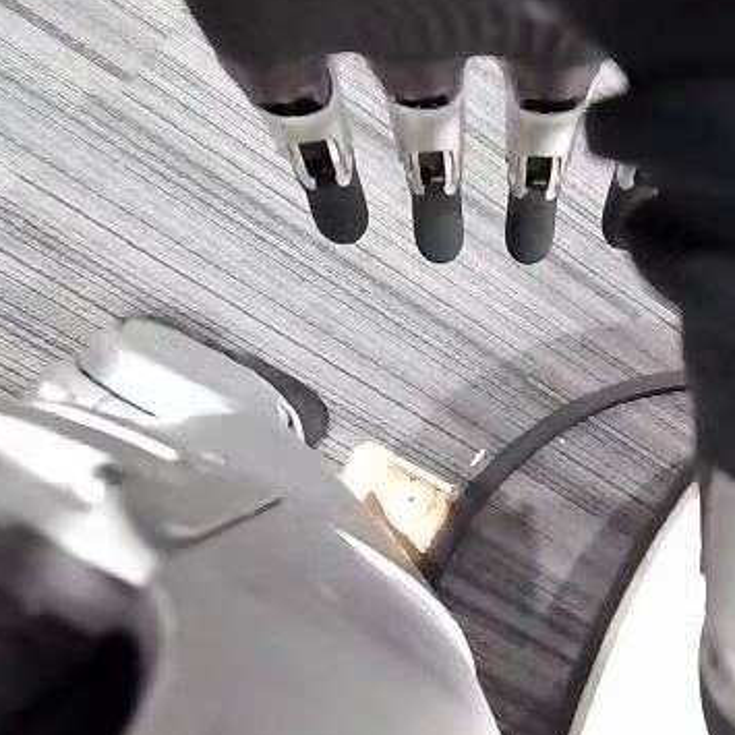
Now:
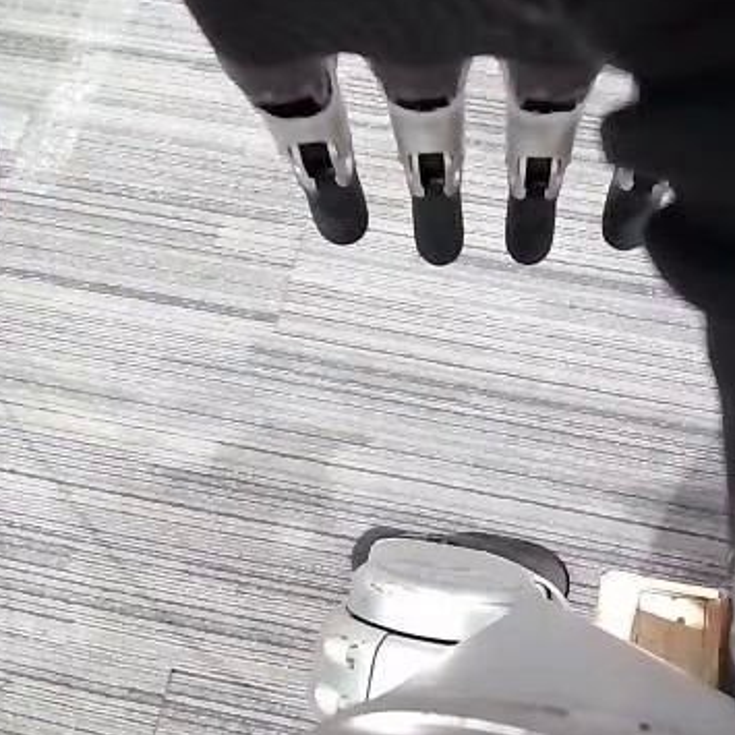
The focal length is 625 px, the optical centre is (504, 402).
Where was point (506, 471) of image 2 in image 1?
[311, 323]
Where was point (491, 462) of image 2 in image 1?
[300, 310]
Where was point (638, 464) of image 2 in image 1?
[429, 362]
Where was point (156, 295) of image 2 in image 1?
out of view
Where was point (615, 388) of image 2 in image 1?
[436, 290]
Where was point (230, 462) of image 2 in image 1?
[25, 201]
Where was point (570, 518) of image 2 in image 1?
[352, 385]
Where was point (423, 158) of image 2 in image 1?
on the gripper
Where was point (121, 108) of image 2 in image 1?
out of view
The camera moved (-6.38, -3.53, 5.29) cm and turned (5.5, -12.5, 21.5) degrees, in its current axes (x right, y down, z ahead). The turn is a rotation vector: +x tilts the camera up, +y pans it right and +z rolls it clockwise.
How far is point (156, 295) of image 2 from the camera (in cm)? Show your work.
Match in image 1: out of view, so can't triangulate
Depth by eye ~ 65.6 cm
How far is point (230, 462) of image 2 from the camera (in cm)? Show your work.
Match in image 1: (25, 201)
Lens distortion: small
Corrected for the turn = (25, 201) rotated by (-5.5, 12.5, -21.5) degrees = (192, 424)
Parallax in x = 192 - 230 = -38 px
Pixels from centre = 192 - 504 = -312 px
Depth = (focal length * move right - pixels from centre * move ahead) / parallax = (625 * (-6.38) - (-312) * 5.29) / (-38) = (-3987.5 - (-1650.48)) / (-38) = -2337.02 / (-38) = 61.5 cm
